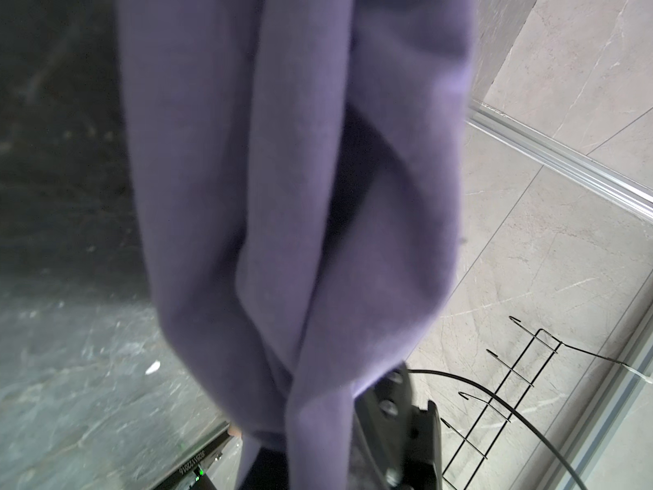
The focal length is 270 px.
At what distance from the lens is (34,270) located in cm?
6.0

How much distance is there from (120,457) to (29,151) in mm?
181

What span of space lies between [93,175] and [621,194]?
2.702 ft

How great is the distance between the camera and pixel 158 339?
117mm

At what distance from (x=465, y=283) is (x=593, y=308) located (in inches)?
8.83

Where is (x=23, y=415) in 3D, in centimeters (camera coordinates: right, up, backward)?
(-9.3, -4.9, -8.1)

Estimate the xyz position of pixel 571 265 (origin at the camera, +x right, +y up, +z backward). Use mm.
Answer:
(491, -38, -577)

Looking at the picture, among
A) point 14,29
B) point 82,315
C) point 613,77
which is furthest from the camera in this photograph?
point 613,77

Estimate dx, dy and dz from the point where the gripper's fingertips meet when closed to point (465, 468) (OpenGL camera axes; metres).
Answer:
(0.260, -0.339, -0.440)

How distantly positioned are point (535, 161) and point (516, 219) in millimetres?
132

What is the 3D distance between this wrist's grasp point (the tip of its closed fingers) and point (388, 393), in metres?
0.026

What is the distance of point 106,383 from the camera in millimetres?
106

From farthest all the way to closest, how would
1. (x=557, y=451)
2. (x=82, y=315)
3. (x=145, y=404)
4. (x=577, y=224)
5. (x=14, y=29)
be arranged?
1. (x=577, y=224)
2. (x=557, y=451)
3. (x=145, y=404)
4. (x=82, y=315)
5. (x=14, y=29)

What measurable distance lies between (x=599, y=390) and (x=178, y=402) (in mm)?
693

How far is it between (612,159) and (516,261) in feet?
0.807

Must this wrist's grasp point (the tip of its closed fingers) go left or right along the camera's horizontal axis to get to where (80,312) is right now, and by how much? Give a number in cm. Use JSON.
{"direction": "left", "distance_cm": 6.6}

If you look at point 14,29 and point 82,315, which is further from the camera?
point 82,315

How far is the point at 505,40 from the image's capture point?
1.211 ft

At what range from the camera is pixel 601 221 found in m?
0.582

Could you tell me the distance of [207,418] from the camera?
0.857 ft

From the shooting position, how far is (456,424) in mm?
552

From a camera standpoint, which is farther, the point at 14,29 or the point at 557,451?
the point at 557,451

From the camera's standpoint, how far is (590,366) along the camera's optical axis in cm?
53.8

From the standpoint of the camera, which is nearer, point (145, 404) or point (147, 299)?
point (147, 299)

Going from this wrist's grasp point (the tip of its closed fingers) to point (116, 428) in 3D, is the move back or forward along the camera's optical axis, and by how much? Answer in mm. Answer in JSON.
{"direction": "forward", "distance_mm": 38}

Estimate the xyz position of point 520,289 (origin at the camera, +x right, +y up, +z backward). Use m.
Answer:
(0.395, -0.084, -0.584)

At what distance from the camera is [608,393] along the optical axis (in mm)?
513
